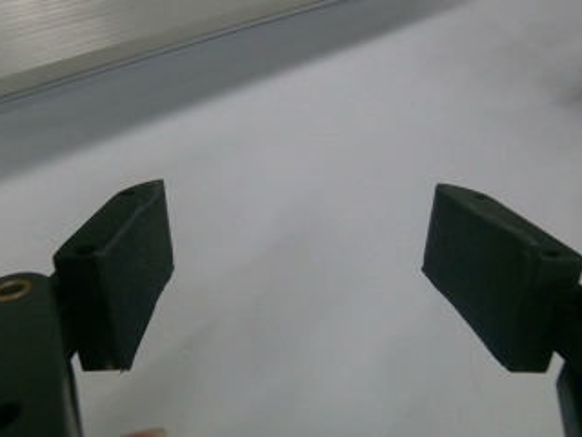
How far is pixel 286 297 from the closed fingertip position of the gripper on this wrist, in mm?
53

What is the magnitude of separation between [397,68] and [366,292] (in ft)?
0.535

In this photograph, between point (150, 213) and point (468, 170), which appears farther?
point (468, 170)

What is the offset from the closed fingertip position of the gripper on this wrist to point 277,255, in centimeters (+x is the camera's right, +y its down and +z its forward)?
(-1.1, 0.9, 5.5)

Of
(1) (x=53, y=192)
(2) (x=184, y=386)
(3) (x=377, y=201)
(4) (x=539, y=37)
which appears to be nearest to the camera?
(2) (x=184, y=386)

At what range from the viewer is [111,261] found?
72 millimetres

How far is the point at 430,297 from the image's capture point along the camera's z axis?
0.572 ft

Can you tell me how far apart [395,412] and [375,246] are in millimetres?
69

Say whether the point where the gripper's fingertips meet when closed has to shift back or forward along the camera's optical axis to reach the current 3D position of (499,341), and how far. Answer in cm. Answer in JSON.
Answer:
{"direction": "back", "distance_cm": 2.9}

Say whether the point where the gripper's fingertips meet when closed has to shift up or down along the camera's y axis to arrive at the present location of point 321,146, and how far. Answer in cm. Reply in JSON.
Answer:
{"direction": "up", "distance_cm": 4.4}

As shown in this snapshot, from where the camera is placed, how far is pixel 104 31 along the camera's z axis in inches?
7.84

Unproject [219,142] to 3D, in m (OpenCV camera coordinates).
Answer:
(-0.036, -0.037, 0.194)

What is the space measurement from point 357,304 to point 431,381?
40mm

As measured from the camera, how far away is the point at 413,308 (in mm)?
170

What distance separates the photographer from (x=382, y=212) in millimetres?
194

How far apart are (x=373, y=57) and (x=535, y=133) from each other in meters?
0.114

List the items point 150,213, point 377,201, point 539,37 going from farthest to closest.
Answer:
point 539,37 → point 377,201 → point 150,213

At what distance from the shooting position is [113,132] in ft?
0.598

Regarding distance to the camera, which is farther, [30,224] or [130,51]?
[130,51]

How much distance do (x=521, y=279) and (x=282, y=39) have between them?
21.8 cm

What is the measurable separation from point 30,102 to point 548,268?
8.36 inches

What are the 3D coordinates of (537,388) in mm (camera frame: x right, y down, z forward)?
(99, 69, 163)

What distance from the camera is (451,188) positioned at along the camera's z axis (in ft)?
0.343

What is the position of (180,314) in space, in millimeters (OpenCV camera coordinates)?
(-41, 36, 145)

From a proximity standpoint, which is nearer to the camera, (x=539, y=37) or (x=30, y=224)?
(x=30, y=224)

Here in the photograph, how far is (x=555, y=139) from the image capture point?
258 millimetres

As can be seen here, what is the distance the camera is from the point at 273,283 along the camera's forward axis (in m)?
0.161
